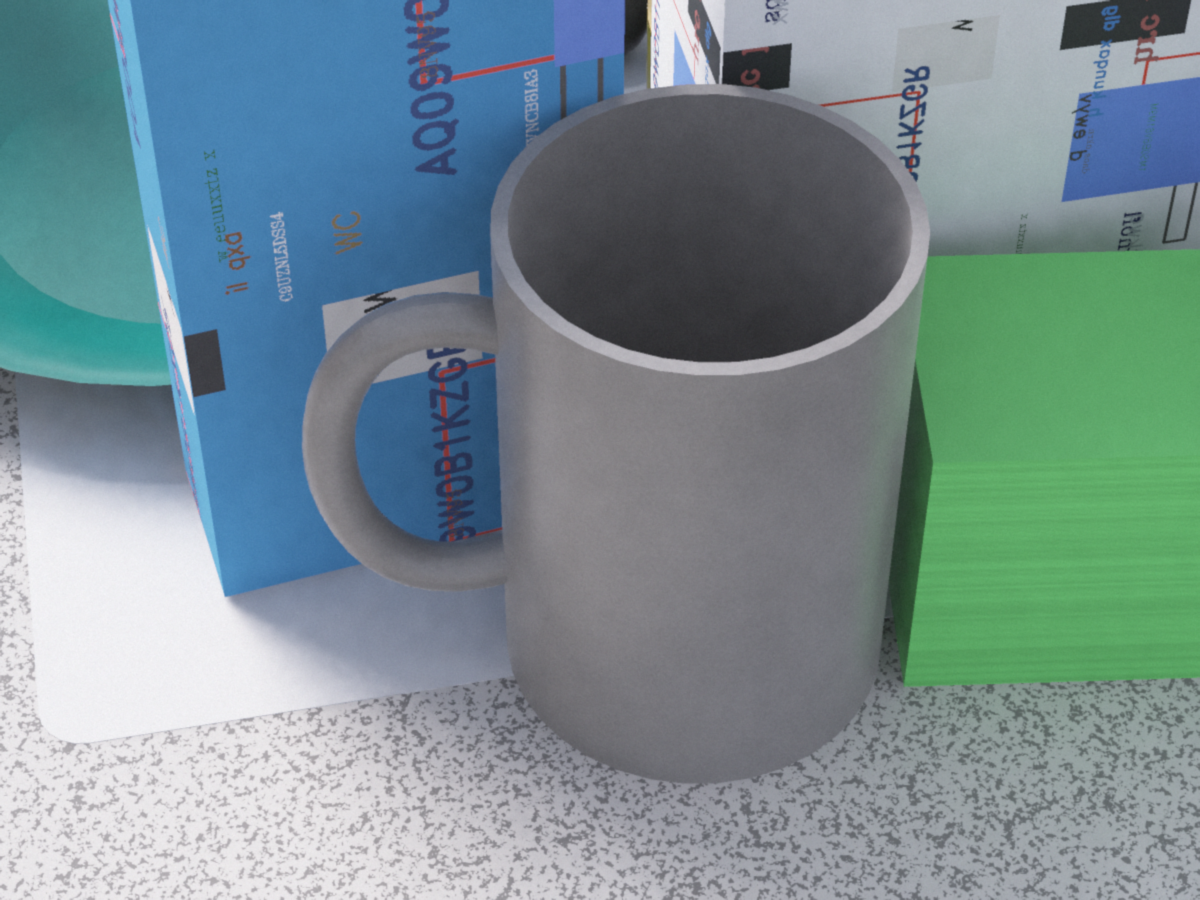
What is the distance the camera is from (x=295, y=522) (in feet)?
1.772

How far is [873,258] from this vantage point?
19.30 inches

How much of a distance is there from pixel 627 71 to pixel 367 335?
0.722ft

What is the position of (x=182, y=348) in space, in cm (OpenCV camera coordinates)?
(-7.9, -1.9, 50.3)

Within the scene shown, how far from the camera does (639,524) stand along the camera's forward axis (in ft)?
1.527

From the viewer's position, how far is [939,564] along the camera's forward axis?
1.663 ft

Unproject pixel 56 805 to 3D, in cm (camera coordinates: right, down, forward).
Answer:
(-10.6, 6.9, 51.4)

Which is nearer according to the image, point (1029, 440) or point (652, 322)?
point (1029, 440)

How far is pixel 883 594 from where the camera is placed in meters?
0.514

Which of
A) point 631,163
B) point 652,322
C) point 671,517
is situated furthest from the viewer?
point 652,322

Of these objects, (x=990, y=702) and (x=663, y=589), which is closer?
(x=663, y=589)

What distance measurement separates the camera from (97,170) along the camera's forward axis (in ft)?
2.094

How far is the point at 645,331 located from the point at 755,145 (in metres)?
0.052

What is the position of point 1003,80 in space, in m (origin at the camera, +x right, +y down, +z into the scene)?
(0.077, -0.071, 0.506)

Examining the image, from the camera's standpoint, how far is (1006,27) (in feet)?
1.629

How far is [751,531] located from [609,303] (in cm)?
7.3

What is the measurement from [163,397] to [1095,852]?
0.748ft

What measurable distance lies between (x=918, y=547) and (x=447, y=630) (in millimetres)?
101

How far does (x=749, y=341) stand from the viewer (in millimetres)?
530

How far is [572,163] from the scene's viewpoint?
0.486 metres

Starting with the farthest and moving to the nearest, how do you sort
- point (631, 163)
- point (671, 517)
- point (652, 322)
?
point (652, 322) > point (631, 163) > point (671, 517)

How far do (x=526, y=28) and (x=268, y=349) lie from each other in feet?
0.270

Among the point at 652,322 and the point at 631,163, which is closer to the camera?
the point at 631,163
